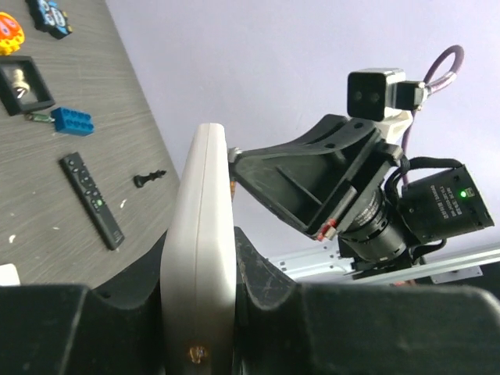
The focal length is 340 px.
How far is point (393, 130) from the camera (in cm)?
28.3
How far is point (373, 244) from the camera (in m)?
0.308
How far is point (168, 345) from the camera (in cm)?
6.6
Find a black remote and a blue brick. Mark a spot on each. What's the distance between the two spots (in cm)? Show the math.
Black remote: pixel (73, 167), depth: about 47.1 cm
Blue brick: pixel (73, 123), depth: about 48.9 cm
Gap across the image: about 6.6 cm
Depth gap = 48.9 - 47.1 = 1.8 cm
Distance = sqrt(gap across the image^2 + depth gap^2) = sqrt(6.6^2 + 1.8^2) = 6.8 cm
